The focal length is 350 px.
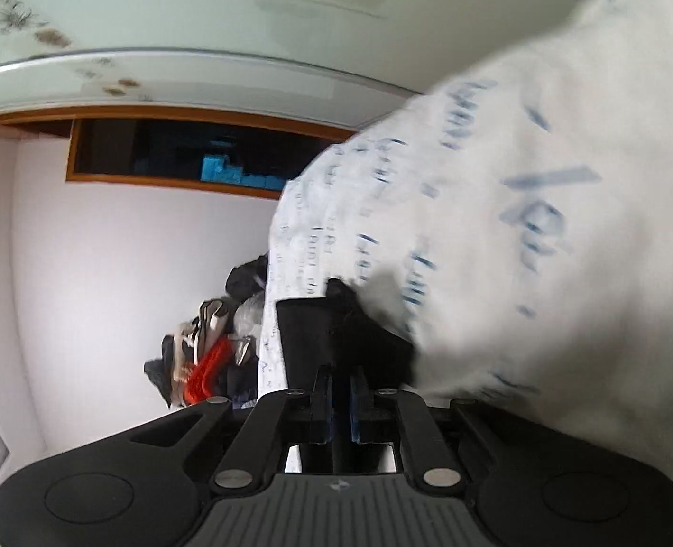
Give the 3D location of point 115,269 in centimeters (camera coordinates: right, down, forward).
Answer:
(-173.9, -5.3, 240.9)

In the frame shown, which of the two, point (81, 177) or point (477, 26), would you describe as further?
point (81, 177)

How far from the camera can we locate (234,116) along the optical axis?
1368 millimetres

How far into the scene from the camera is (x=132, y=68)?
755mm

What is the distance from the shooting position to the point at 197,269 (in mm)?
2563

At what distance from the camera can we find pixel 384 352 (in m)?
0.14

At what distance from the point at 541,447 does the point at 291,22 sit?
0.60m

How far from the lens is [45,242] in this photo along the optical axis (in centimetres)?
219.8

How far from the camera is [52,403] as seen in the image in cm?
246.2

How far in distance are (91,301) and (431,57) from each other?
293.9cm

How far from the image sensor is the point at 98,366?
2.52 m

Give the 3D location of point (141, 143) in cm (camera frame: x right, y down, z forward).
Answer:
(-188.9, -128.4, 289.9)

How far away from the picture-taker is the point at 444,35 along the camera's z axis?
41.9 centimetres

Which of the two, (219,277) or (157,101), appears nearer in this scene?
(157,101)

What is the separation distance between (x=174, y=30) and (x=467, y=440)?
726 mm

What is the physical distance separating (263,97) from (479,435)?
4.124ft

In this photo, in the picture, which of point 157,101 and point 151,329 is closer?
point 157,101

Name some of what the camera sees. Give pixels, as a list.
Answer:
- pants (343,334)
